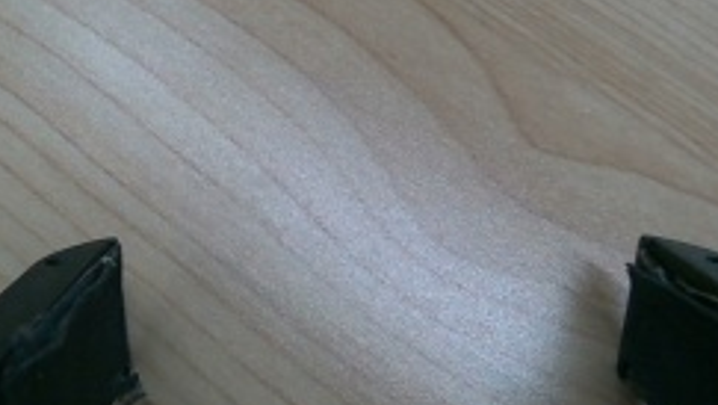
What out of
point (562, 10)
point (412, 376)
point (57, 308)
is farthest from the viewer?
point (562, 10)

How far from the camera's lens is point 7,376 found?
0.191 ft

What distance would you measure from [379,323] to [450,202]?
25mm

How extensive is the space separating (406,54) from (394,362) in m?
0.06

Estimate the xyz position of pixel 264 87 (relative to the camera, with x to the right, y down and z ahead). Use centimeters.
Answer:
(-1.7, -2.1, 11.8)

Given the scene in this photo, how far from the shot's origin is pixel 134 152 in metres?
0.11

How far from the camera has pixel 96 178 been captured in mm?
111

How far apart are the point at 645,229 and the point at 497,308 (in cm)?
3.0

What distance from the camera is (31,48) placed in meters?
0.12

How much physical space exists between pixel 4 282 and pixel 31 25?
50 mm

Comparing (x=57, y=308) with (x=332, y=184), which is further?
(x=332, y=184)

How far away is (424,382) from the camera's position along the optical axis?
0.10 m

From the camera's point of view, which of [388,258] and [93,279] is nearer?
[93,279]

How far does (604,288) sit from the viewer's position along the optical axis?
0.360ft

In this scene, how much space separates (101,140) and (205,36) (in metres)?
0.03

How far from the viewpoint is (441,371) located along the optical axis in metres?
0.10

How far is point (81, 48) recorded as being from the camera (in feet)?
0.39

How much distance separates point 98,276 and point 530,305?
2.69 inches

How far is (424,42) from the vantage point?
0.12 m

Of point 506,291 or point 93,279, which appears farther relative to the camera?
point 506,291

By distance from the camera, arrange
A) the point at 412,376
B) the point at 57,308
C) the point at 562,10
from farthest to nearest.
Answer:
the point at 562,10
the point at 412,376
the point at 57,308

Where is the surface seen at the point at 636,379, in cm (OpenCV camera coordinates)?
(4.2, 2.7, 9.8)

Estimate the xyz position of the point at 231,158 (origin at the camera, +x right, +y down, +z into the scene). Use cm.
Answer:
(-2.3, -0.8, 11.3)
